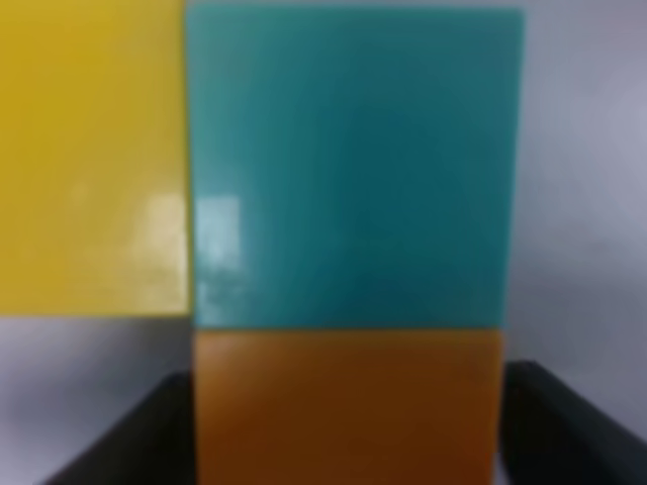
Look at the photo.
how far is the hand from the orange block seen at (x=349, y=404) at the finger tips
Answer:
2.6 cm
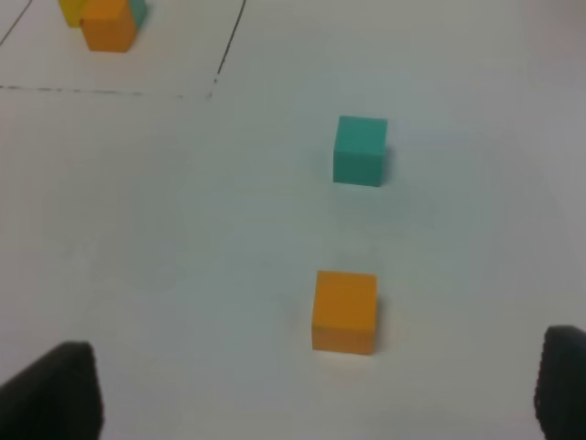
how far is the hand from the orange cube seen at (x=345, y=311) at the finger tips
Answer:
24.0 cm
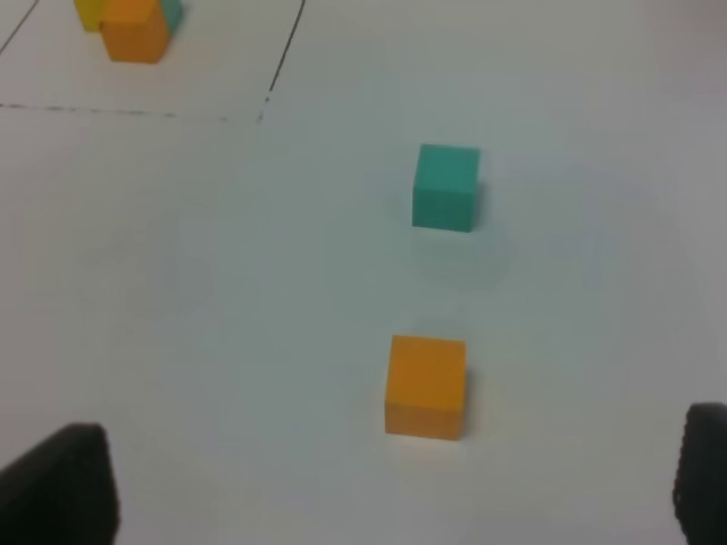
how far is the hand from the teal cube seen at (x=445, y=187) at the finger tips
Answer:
33.6 cm
